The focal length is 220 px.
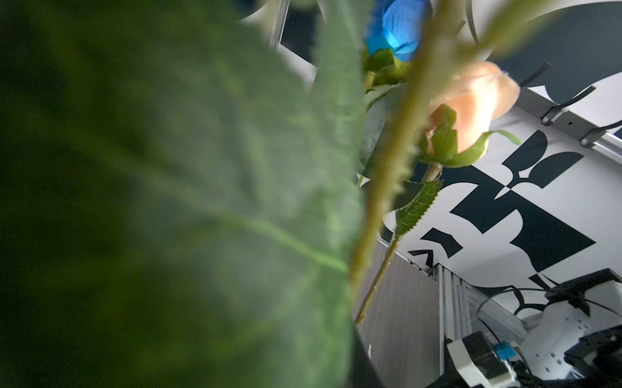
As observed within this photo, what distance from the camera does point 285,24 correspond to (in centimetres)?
56.8

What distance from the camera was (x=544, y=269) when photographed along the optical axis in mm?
559

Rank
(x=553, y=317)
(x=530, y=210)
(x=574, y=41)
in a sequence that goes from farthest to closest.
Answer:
(x=530, y=210) > (x=553, y=317) > (x=574, y=41)

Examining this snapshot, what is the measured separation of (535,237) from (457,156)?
0.628 meters

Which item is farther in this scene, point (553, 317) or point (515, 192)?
point (515, 192)

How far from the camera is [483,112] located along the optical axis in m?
0.114

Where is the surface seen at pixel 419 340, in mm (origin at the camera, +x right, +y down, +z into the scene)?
(224, 323, 484)

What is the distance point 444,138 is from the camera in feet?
0.394

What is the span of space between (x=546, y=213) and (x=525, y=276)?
7.54 inches

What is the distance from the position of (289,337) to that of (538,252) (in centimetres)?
75.1

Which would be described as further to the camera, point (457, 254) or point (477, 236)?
point (457, 254)

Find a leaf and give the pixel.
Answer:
(201, 201)

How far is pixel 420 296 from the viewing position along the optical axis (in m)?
0.569

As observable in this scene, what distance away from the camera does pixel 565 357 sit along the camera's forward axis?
354 mm

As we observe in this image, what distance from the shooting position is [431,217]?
2.041 ft

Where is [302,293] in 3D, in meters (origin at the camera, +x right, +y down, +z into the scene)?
(-0.005, 0.032, 0.070)

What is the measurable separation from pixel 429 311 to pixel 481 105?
581 millimetres

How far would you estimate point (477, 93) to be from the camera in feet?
0.368
